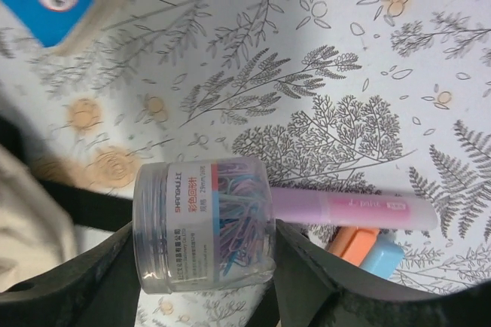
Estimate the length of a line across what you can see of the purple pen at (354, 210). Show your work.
Real span ≈ 2.1 cm
Opposite edges: (354, 226), (356, 193)
Span in the image = √((356 - 354)² + (226 - 193)²) = 33 px
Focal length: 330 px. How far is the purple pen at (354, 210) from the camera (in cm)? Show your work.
Distance from the camera = focal length · real span / span in the image = 330 · 2.1 / 33 = 21.0 cm
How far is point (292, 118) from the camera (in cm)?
20.1
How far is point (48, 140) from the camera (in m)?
0.209
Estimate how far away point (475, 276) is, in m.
0.253
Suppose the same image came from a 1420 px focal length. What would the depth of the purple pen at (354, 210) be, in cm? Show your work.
Distance from the camera = focal length · real span / span in the image = 1420 · 2.1 / 33 = 90.4 cm
